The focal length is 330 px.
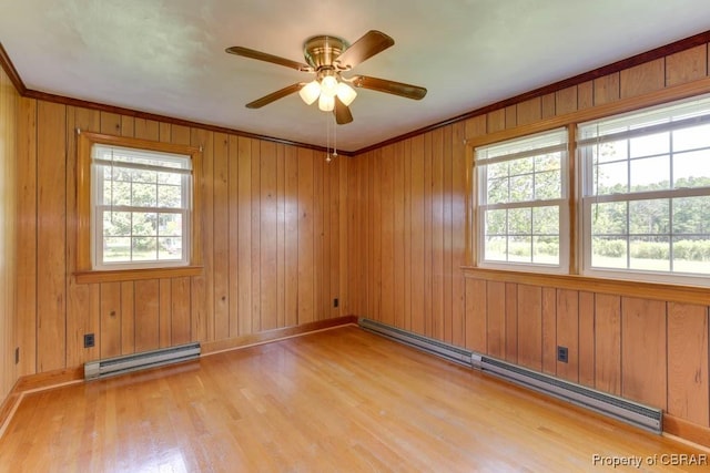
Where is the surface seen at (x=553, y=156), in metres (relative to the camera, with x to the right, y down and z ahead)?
(1.66, -0.67, 2.79)

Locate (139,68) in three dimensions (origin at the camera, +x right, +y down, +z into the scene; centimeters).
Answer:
(-157, -122, 241)

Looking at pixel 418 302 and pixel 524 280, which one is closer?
pixel 524 280

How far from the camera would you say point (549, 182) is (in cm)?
281

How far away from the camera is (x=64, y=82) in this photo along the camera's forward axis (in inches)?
104

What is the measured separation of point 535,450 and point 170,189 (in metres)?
3.82

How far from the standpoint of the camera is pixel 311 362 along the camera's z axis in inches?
135

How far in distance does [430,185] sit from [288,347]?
249 cm

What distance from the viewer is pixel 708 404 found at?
2.03 m

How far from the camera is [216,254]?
12.4ft

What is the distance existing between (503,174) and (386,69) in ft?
4.96

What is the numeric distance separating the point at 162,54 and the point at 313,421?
272 cm

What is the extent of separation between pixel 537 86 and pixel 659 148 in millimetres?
985

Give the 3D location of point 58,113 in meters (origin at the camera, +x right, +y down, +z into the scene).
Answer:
(-2.61, -1.08, 2.93)

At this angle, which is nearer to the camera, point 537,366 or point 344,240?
point 537,366

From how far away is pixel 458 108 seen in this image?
321cm

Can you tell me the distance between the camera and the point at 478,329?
328 centimetres

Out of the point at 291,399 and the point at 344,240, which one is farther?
the point at 344,240

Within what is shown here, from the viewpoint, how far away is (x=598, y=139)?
2514mm

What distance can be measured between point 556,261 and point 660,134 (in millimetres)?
1114

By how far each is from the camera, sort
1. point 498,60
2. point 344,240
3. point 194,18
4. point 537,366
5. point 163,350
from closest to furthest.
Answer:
1. point 194,18
2. point 498,60
3. point 537,366
4. point 163,350
5. point 344,240

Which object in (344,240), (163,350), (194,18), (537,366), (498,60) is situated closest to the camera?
(194,18)

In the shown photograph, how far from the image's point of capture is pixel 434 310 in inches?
147
